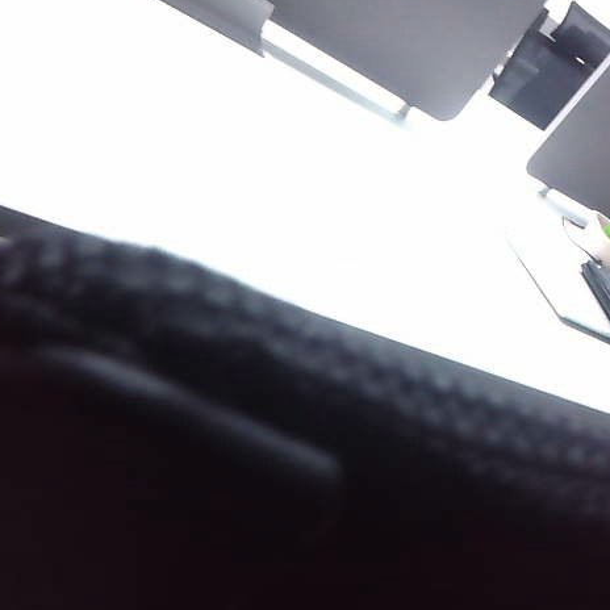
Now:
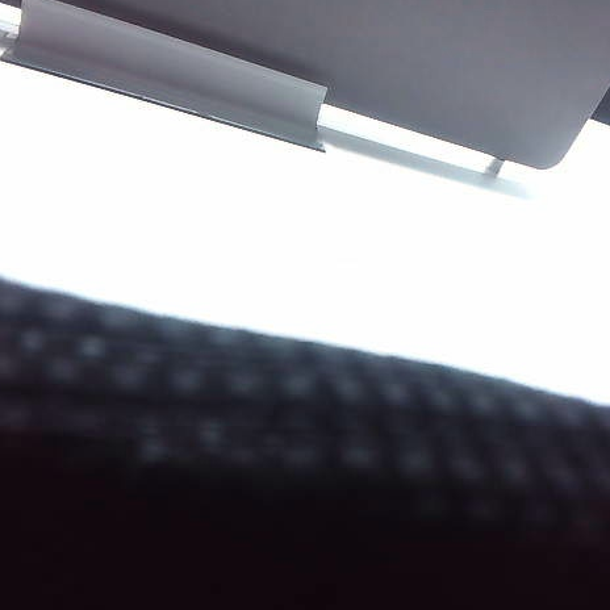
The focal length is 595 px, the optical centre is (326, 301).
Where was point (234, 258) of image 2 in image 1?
[187, 108]
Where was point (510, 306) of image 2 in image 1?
[389, 199]
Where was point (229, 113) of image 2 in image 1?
[191, 8]
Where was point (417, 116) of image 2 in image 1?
[348, 51]
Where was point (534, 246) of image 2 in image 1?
[420, 171]
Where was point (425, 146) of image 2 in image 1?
[351, 81]
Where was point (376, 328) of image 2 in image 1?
[286, 180]
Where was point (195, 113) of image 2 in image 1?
[162, 0]
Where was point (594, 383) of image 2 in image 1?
[434, 256]
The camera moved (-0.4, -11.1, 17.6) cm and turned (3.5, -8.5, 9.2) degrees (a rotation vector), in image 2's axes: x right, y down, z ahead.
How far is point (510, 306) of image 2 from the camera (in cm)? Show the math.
In image 1: (389, 199)
Lens distortion: small
Without the rotation = (389, 199) rotated by (-3.5, 8.5, -9.2) degrees = (464, 218)
Shift in y = 218 - 306 = -88 px
Pixels from centre = 218 - 301 = -83 px
Depth = (focal length · move down - pixels from centre · move ahead) / shift = (595 · (-11.1) - (-83) · 17.6) / (-88) = (-6604.5 - (-1460.8)) / (-88) = -5143.7 / (-88) = 58.5 cm
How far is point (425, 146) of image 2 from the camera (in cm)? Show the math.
In image 1: (351, 81)
Lens distortion: small
Without the rotation = (351, 81) rotated by (-3.5, 8.5, -9.2) degrees = (406, 111)
Shift in y = 111 - 146 = -35 px
Pixels from centre = 111 - 301 = -190 px
Depth = (focal length · move down - pixels from centre · move ahead) / shift = (595 · (-11.1) - (-190) · 17.6) / (-35) = (-6604.5 - (-3344)) / (-35) = -3260.5 / (-35) = 93.2 cm
